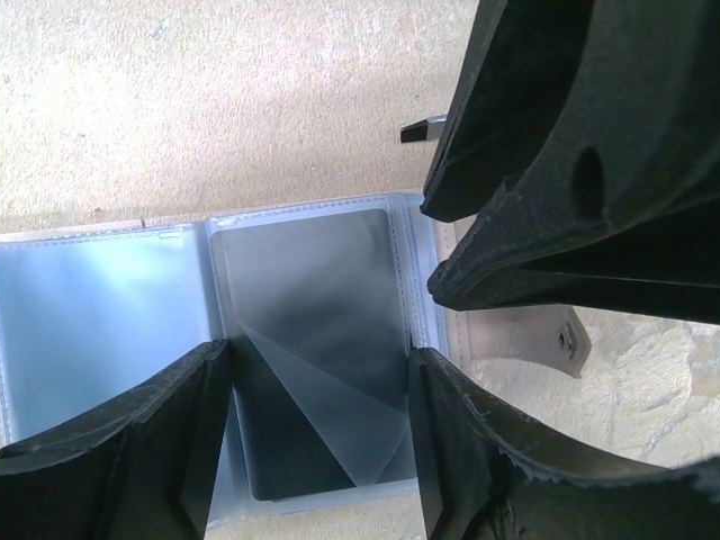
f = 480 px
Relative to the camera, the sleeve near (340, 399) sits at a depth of 0.148 m.
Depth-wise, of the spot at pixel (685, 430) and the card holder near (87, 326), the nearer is the card holder near (87, 326).
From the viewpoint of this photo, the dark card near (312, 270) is 0.144 m away.
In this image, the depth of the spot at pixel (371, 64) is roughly 0.164 m.
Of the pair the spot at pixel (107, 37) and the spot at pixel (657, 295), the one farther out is the spot at pixel (107, 37).
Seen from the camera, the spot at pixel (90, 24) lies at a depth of 0.148 m.
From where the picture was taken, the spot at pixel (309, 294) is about 0.144 m away.
